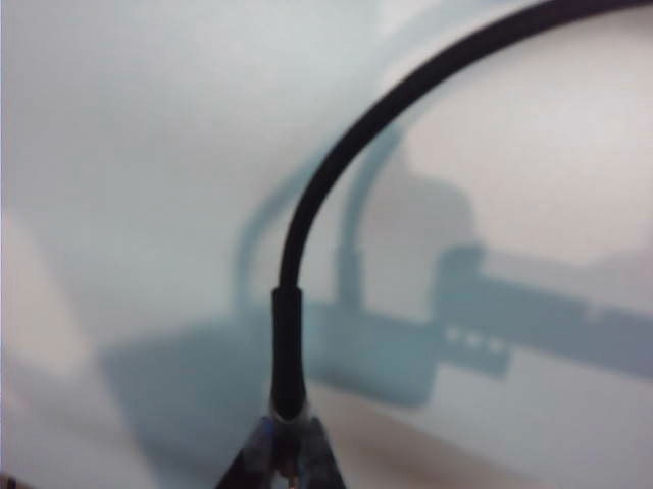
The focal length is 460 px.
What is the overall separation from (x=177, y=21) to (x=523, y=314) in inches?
3.09

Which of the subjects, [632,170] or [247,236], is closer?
[632,170]

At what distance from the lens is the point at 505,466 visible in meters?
0.113

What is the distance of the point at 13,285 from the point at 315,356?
8.6 centimetres

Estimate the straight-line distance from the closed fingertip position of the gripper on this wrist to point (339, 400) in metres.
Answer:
0.024

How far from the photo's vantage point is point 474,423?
4.25 inches

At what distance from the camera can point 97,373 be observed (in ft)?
0.463

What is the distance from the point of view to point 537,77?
0.211ft

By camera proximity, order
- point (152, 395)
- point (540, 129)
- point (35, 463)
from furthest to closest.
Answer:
point (35, 463) → point (152, 395) → point (540, 129)

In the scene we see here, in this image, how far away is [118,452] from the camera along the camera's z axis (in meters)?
0.167

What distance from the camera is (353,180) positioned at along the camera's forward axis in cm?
8.1

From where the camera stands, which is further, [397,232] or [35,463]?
[35,463]

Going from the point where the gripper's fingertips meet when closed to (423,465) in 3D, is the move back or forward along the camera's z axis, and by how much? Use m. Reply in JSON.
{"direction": "forward", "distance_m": 0.025}

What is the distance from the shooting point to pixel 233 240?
0.097 metres

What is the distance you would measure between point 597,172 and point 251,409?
103 mm

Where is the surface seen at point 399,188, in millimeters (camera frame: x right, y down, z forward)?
(12, -9, 80)

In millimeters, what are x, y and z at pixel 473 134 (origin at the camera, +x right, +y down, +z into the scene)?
(22, -17, 71)

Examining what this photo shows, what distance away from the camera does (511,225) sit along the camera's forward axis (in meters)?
0.078

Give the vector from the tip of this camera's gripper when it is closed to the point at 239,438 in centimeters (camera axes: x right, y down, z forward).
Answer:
(-1.9, 2.2, 4.4)

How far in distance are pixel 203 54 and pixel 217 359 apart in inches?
3.02

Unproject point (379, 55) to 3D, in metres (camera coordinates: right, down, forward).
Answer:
(0.007, -0.027, 0.068)

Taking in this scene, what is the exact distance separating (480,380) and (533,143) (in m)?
0.054

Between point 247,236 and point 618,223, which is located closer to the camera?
point 618,223

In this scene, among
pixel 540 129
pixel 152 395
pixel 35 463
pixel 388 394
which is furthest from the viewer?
pixel 35 463

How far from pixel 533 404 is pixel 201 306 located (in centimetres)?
7.8

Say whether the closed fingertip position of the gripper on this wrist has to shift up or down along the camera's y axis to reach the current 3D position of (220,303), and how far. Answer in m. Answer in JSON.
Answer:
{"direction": "up", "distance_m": 0.023}

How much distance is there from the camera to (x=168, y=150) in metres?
0.088
